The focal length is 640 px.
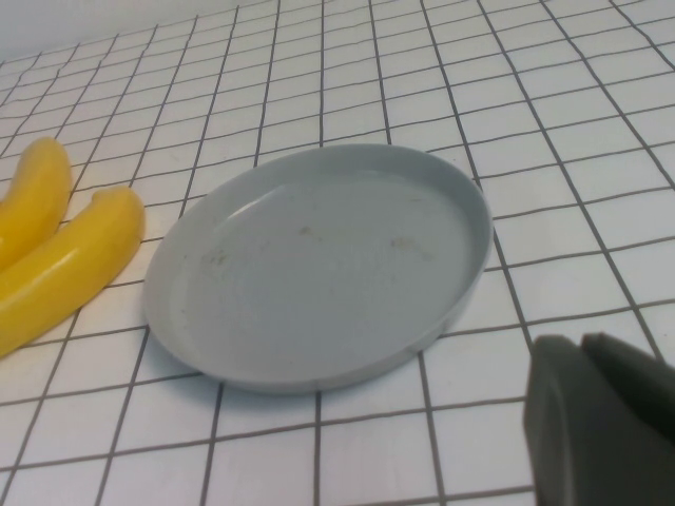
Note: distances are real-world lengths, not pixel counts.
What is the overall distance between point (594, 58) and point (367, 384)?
316mm

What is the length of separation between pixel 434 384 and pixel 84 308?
218 millimetres

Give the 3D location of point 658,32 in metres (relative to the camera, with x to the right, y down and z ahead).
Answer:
(0.236, -0.171, 0.470)

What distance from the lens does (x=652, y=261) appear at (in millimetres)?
309

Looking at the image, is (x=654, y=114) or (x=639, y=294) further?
(x=654, y=114)

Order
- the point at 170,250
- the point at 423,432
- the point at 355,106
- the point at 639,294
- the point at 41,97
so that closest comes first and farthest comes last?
1. the point at 423,432
2. the point at 639,294
3. the point at 170,250
4. the point at 355,106
5. the point at 41,97

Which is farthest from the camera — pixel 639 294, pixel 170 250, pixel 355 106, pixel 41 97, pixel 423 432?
pixel 41 97

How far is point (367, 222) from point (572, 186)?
117 millimetres

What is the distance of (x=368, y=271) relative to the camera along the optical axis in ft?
1.14

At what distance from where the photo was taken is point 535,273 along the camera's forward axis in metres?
0.32

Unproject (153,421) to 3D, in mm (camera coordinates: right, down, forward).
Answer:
(-87, 74, 307)

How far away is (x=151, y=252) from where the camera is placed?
410 millimetres

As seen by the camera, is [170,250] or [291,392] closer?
[291,392]

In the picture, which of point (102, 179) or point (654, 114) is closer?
point (654, 114)

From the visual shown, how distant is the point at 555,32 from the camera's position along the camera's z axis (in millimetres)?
507

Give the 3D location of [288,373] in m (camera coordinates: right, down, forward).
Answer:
(-0.022, 0.051, 0.306)

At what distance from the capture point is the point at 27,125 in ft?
1.99

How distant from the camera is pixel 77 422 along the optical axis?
0.32m

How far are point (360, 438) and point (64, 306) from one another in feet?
0.65

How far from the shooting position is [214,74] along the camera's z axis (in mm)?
596

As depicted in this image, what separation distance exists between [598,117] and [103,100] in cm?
43.8

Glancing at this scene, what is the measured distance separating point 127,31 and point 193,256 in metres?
0.47

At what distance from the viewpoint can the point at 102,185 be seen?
1.598 feet
